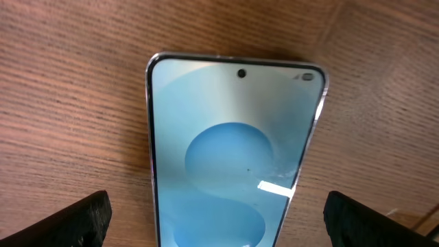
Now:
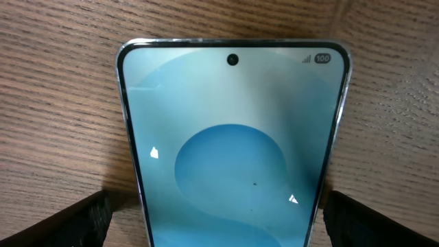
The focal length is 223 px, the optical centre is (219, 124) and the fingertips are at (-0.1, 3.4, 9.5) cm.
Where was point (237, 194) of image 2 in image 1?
[233, 178]
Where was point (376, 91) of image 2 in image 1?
[342, 101]
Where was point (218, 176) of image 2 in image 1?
[219, 163]
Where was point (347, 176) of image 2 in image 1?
[316, 165]
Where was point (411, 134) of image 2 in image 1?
[364, 134]
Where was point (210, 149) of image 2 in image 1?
[215, 141]
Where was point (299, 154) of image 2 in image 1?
[283, 147]
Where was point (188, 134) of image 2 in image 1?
[199, 130]
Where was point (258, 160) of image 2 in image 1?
[251, 151]
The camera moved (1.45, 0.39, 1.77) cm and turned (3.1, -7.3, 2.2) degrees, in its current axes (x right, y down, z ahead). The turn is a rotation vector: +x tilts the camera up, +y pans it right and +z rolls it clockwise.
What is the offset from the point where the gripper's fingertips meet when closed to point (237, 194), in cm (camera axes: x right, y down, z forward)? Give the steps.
Match in image 1: (233, 178)
Lens distortion: small
Corrected for the turn = (233, 178) rotated by (-3.1, 7.3, -2.2) degrees = (265, 191)
Disparity in x = 265 - 237 = 28 px
Pixels from centre = 265 - 219 = 46 px
Depth = (focal length * move right - pixels from centre * move ahead) / disparity = (223 * 1.45 - 46 * 1.77) / 28 = (323.35 - 81.42) / 28 = 241.93 / 28 = 8.6 cm
Right of the camera = (x - centre x) * depth / focal length = (237 - 219) * 8.6 / 223 = 0.7 cm
Down from the camera = (y - centre y) * depth / focal length = (194 - 124) * 8.6 / 223 = 2.7 cm
From the fingertips = (right, down, depth) - fingertips = (0.7, 2.7, 8.6) - (-0.1, 3.4, 9.5) = (0.8, -0.7, -0.9) cm
Between the fingers? yes
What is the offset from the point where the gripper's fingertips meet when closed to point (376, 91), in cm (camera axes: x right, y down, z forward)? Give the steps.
Match in image 1: (342, 101)
Lens distortion: small
Corrected for the turn = (342, 101) rotated by (-3.1, 7.3, -2.2) degrees = (380, 106)
Disparity in y = 106 - 91 = 15 px
Pixels from centre = 106 - 124 = -18 px
Depth = (focal length * move down - pixels from centre * move ahead) / disparity = (223 * 0.39 - (-18) * 1.77) / 15 = (86.97 - (-31.86)) / 15 = 118.83 / 15 = 7.9 cm
Right of the camera = (x - centre x) * depth / focal length = (376 - 219) * 7.9 / 223 = 5.6 cm
Down from the camera = (y - centre y) * depth / focal length = (91 - 124) * 7.9 / 223 = -1.2 cm
From the fingertips = (right, down, depth) - fingertips = (5.6, -1.2, 7.9) - (-0.1, 3.4, 9.5) = (5.7, -4.6, -1.6) cm
Between the fingers? no
